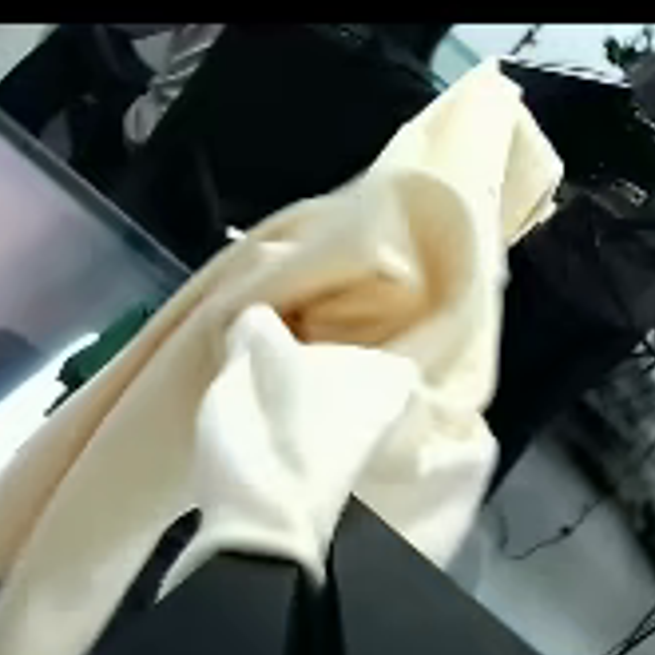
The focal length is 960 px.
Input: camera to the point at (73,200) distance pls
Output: 121.1cm.
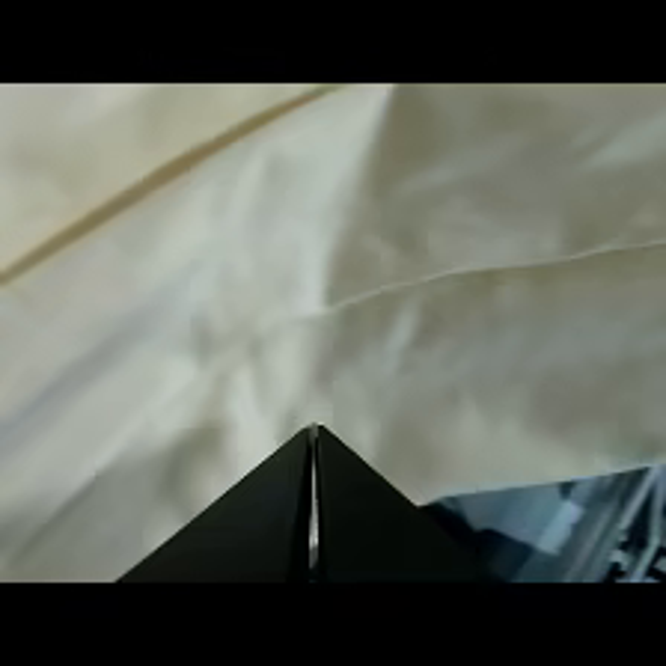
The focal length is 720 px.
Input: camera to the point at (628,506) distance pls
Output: 57.1cm.
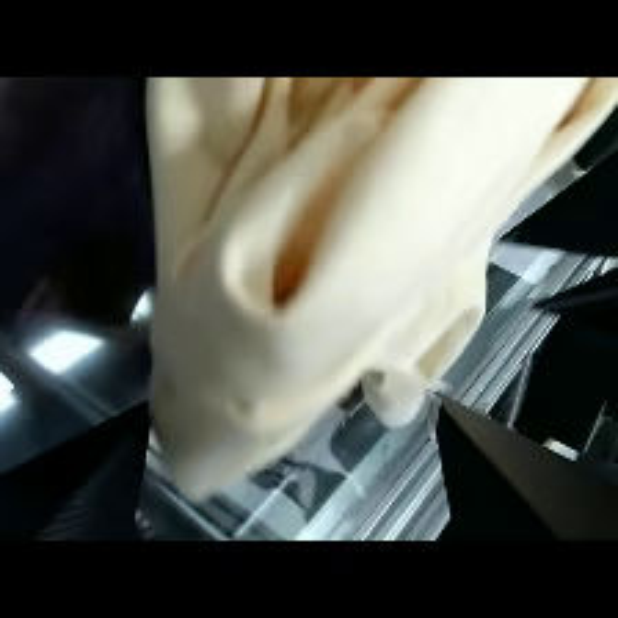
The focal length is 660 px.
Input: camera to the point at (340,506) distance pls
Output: 41.6cm.
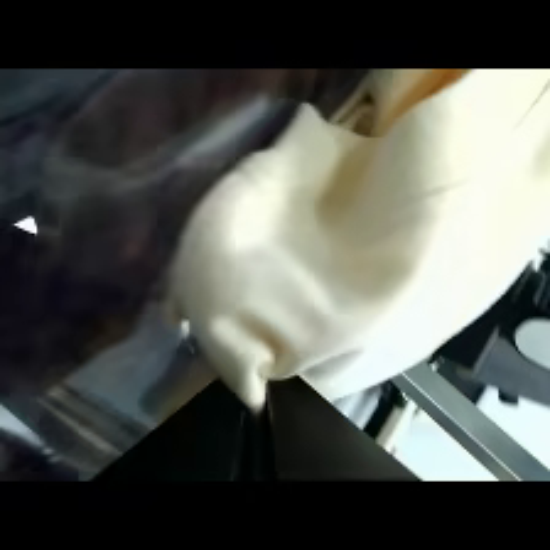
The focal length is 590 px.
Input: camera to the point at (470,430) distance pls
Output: 44.9cm.
